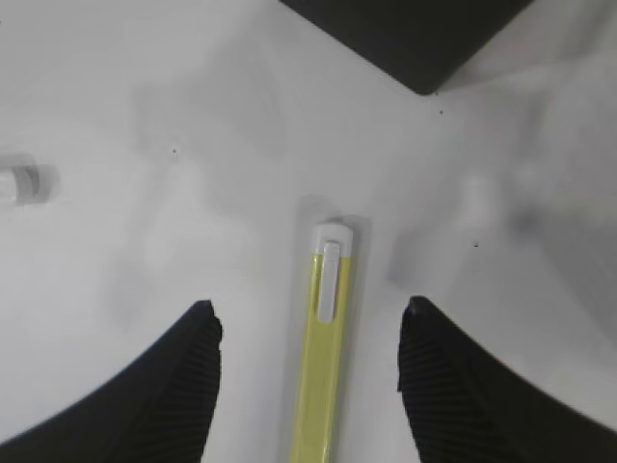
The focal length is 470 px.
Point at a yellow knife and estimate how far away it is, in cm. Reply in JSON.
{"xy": [323, 385], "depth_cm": 18.1}
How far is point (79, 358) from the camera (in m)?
0.196
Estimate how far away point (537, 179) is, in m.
0.183
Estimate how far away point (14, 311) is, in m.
0.197
